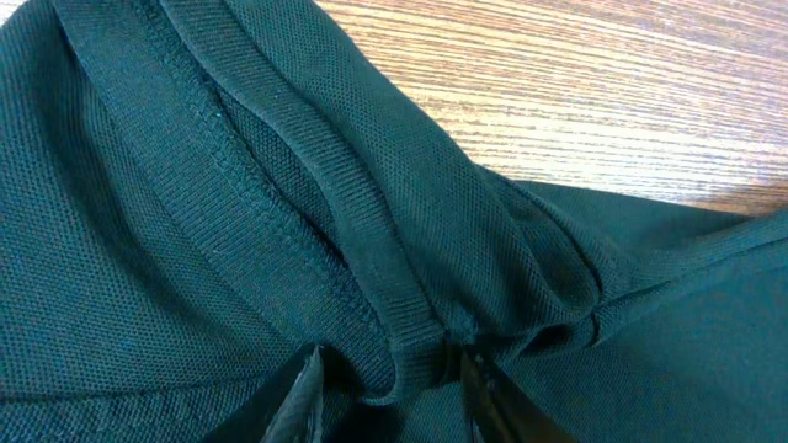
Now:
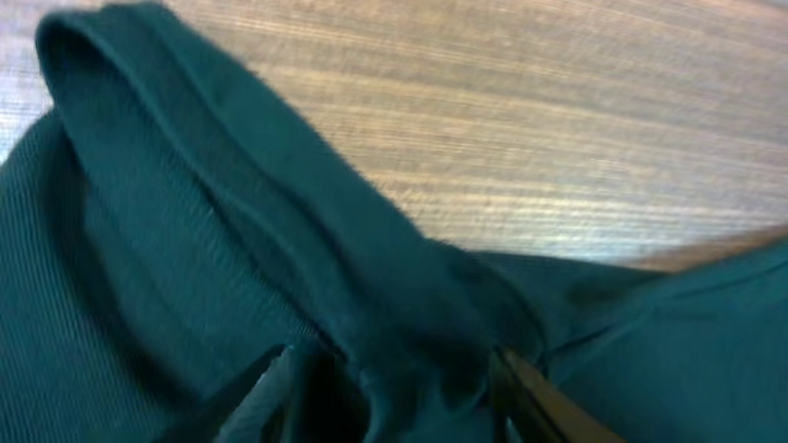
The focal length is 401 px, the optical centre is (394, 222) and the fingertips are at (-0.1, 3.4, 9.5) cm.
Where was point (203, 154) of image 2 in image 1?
[214, 51]
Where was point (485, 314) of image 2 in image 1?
[536, 257]
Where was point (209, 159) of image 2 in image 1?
[221, 57]
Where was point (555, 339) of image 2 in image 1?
[612, 290]
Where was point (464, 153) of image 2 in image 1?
[508, 69]
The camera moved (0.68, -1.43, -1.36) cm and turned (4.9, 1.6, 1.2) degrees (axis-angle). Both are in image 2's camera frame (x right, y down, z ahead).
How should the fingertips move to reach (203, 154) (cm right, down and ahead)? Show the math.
In image 1: (214, 51)
Lens distortion: small
Corrected for the turn = (214, 51) rotated by (-4.9, -1.6, -1.2) degrees = (203, 92)
Disparity in y = 92 - 154 = -62 px
Pixels from centre = 92 - 222 = -130 px
Depth = (focal length * move down - pixels from centre * move ahead) / disparity = (401 * (-1.43) - (-130) * (-1.36)) / (-62) = (-573.43 - 176.8) / (-62) = -750.23 / (-62) = 12.1 cm
Right of the camera = (x - centre x) * depth / focal length = (203 - 394) * 12.1 / 401 = -5.8 cm
Down from the camera = (y - centre y) * depth / focal length = (154 - 222) * 12.1 / 401 = -2.1 cm
From the fingertips = (right, down, depth) - fingertips = (-5.8, -2.1, 12.1) - (-0.1, 3.4, 9.5) = (-5.7, -5.5, 2.6) cm
Is that point where the fingertips would close? no
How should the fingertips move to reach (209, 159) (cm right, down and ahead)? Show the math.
In image 1: (221, 57)
Lens distortion: small
Corrected for the turn = (221, 57) rotated by (-4.9, -1.6, -1.2) degrees = (210, 98)
Disparity in y = 98 - 159 = -61 px
Pixels from centre = 98 - 222 = -124 px
Depth = (focal length * move down - pixels from centre * move ahead) / disparity = (401 * (-1.43) - (-124) * (-1.36)) / (-61) = (-573.43 - 168.64) / (-61) = -742.07 / (-61) = 12.2 cm
Right of the camera = (x - centre x) * depth / focal length = (209 - 394) * 12.2 / 401 = -5.6 cm
Down from the camera = (y - centre y) * depth / focal length = (159 - 222) * 12.2 / 401 = -1.9 cm
From the fingertips = (right, down, depth) - fingertips = (-5.6, -1.9, 12.2) - (-0.1, 3.4, 9.5) = (-5.5, -5.3, 2.7) cm
Is that point where the fingertips would close? no
